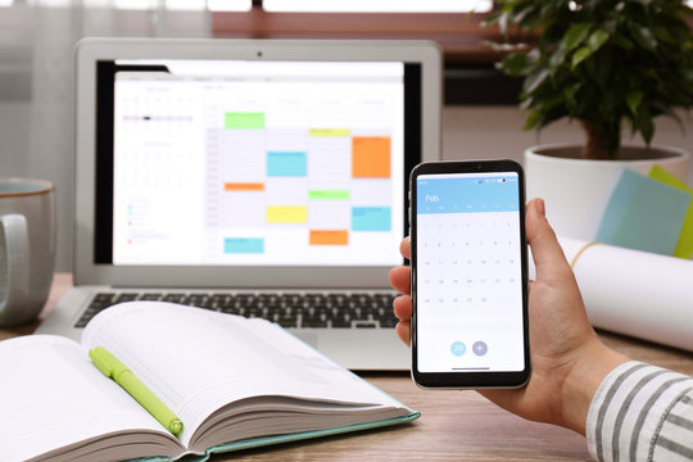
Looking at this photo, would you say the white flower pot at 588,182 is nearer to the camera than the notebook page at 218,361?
no

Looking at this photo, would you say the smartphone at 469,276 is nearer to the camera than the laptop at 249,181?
yes

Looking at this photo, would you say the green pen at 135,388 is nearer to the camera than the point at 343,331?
yes

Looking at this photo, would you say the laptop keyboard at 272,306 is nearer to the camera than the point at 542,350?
no

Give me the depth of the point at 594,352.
0.847 meters

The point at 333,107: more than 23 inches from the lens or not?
yes

